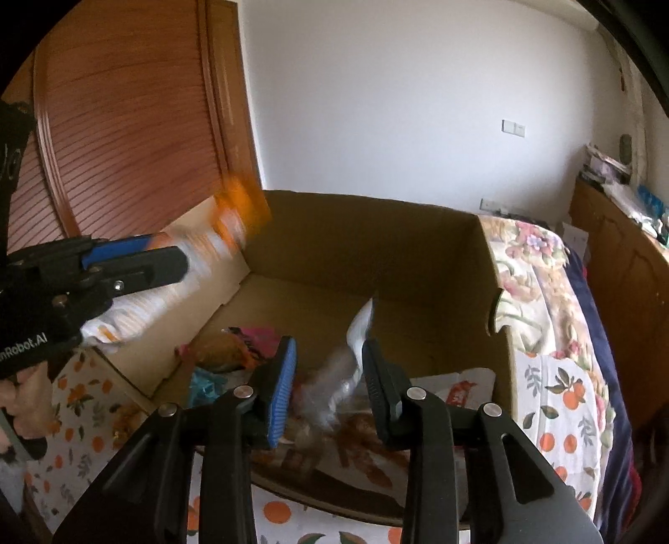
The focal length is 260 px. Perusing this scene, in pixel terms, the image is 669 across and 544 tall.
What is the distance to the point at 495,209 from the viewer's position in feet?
5.087

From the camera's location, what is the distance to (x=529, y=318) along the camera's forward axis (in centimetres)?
54.6

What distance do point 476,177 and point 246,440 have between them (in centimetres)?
191.1

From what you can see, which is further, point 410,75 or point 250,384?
point 410,75

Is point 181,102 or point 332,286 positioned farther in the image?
point 181,102

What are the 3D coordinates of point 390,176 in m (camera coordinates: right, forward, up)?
(0.453, 1.728, 0.731)

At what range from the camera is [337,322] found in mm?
280

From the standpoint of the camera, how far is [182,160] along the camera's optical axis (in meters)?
0.771

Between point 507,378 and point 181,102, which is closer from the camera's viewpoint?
point 507,378

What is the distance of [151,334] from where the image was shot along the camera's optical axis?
0.706 feet

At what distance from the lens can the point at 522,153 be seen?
121.4 centimetres

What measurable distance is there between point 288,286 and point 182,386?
0.599 feet

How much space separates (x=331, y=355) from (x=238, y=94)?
2039mm

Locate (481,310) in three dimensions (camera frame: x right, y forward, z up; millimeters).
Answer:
(100, 146, -22)

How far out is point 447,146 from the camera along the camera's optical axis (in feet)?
4.700

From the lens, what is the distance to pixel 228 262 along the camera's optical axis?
31.9 cm

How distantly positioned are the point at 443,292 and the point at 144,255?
0.265 metres
